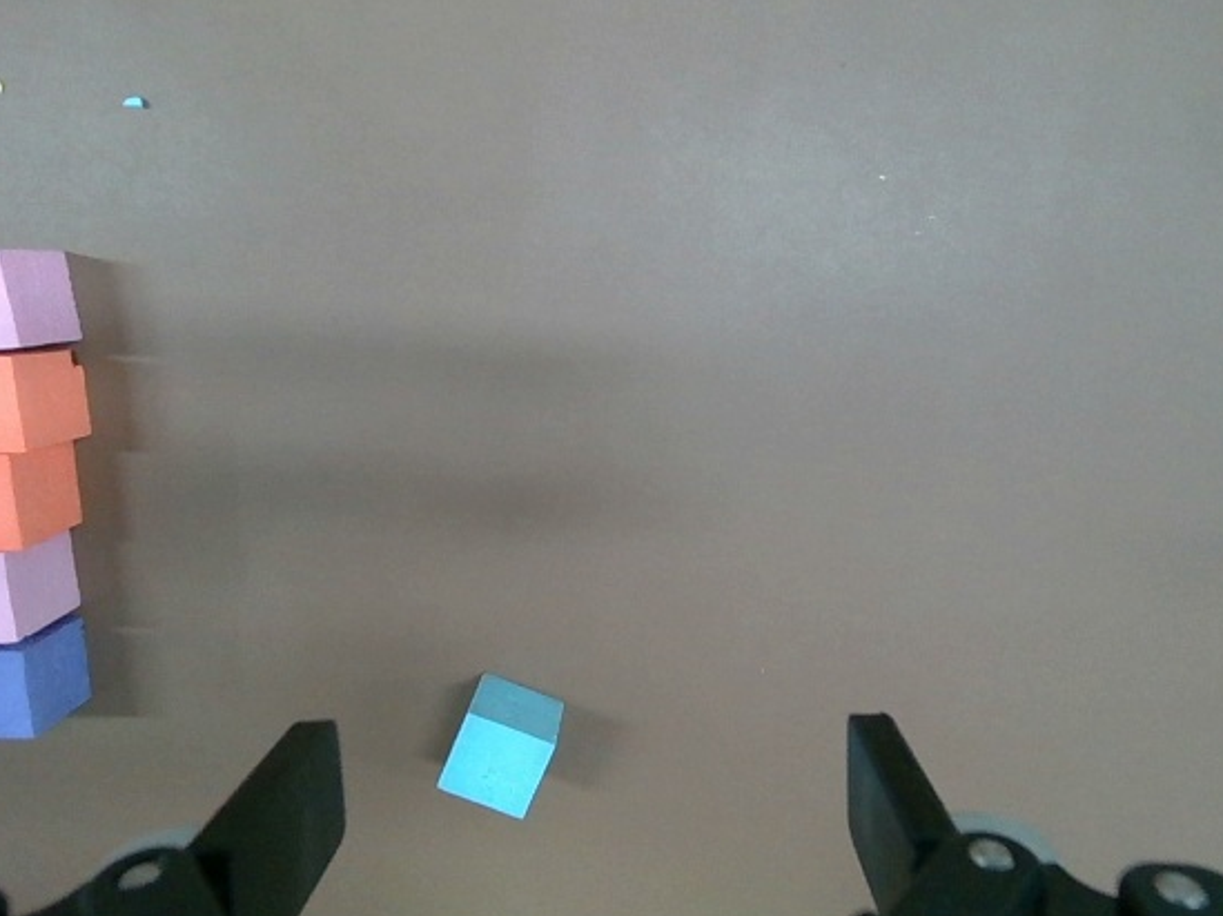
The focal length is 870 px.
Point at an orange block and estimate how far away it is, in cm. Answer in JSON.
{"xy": [3, 404], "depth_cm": 51.6}
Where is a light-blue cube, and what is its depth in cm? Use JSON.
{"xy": [506, 738], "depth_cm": 55.7}
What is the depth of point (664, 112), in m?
0.55
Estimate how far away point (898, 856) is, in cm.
12.0
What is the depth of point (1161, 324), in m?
0.57
